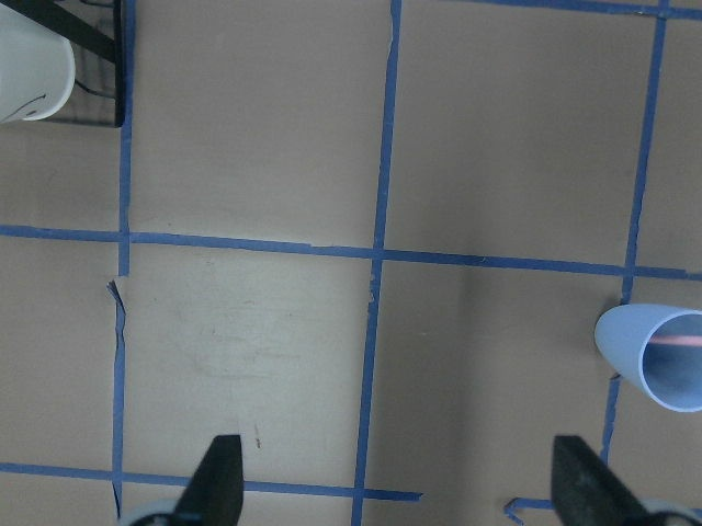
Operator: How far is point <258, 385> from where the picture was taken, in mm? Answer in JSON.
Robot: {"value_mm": 496}
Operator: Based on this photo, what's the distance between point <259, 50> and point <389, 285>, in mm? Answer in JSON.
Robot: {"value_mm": 248}
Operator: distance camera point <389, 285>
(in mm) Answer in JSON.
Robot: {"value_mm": 486}
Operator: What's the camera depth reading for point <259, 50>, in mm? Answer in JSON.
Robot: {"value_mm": 466}
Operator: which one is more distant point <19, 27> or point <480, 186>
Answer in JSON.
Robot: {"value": "point <480, 186>"}
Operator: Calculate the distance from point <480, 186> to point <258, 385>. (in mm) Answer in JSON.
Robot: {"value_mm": 286}
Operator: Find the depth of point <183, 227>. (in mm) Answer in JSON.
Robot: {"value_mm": 481}
